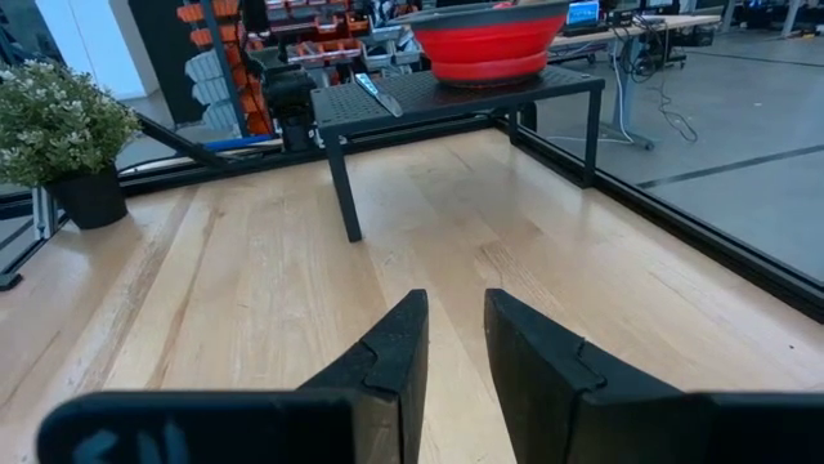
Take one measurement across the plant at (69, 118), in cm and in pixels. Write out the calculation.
True size ≈ 13.7 cm
Edges: (69, 70), (69, 177)
Apparent size = 177 − 70 = 107 px
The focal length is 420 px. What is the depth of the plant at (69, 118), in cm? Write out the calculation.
Depth = focal length × true size ÷ apparent size = 420 × 13.7 ÷ 107 = 53.8 cm
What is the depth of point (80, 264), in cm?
50.1
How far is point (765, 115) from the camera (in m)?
2.994
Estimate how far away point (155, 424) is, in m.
0.035
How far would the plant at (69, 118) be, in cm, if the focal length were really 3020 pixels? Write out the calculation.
Depth = focal length × true size ÷ apparent size = 3020 × 13.7 ÷ 107 = 386.7 cm
